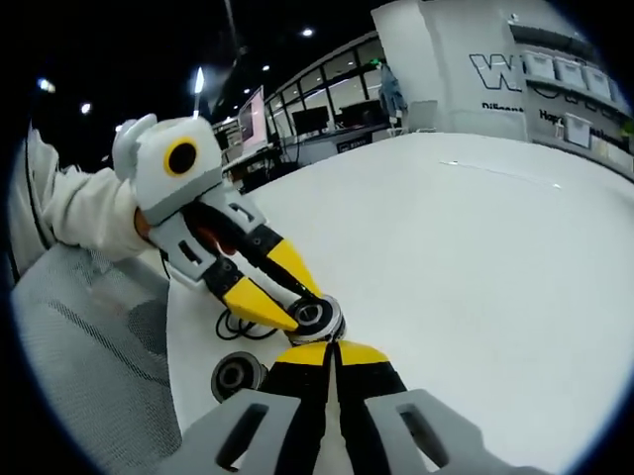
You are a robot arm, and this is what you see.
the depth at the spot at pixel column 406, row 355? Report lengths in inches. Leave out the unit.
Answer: 4.1
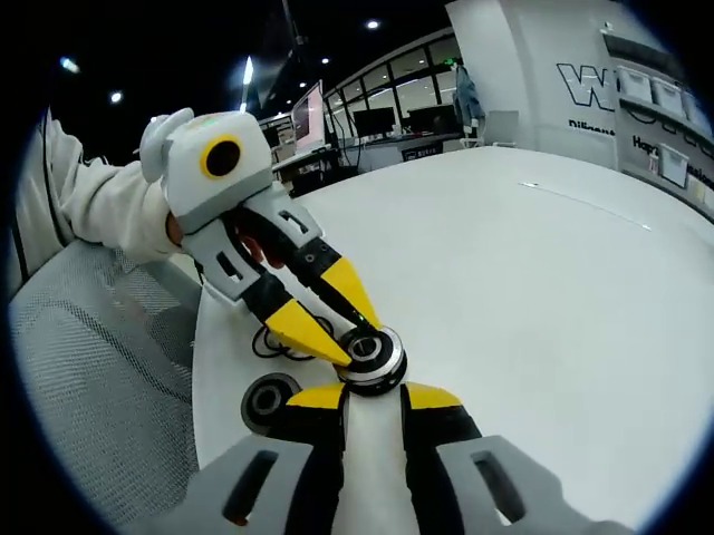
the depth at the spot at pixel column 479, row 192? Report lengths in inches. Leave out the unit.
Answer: 14.1
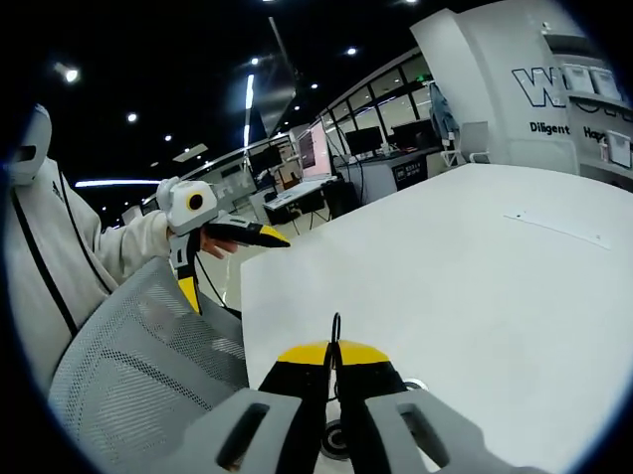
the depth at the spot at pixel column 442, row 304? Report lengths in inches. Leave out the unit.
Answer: 8.7
